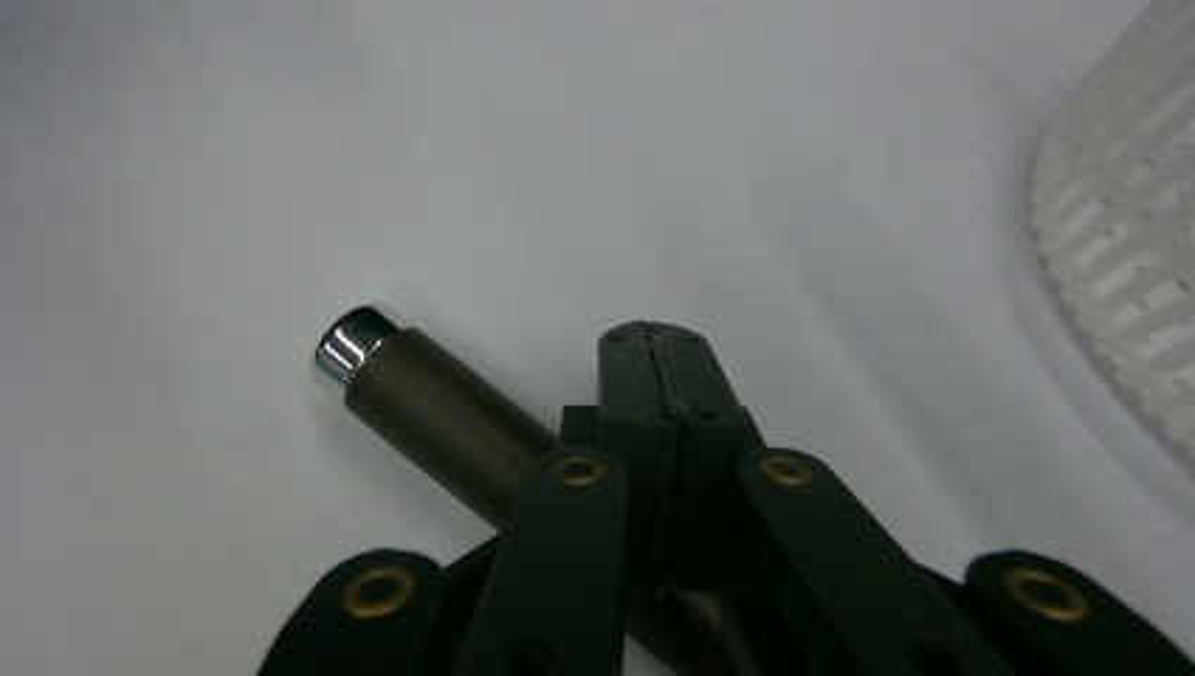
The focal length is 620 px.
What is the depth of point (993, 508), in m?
0.12
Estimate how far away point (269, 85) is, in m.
0.15
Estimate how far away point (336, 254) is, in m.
0.14
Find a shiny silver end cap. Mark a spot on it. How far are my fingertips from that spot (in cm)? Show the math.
Where the fingertips would meet: at (644, 373), depth: about 11.2 cm
Shiny silver end cap: at (362, 330), depth: about 11.3 cm
Ahead = object depth - fingertip depth = 11.3 - 11.2 = 0.1 cm
Right of the fingertips: about -5.2 cm
Down from the fingertips: about -0.8 cm
Total distance = sqrt(ahead^2 + right^2 + down^2) = sqrt(0.1^2 + (-5.2)^2 + (-0.8)^2) = 5.3 cm
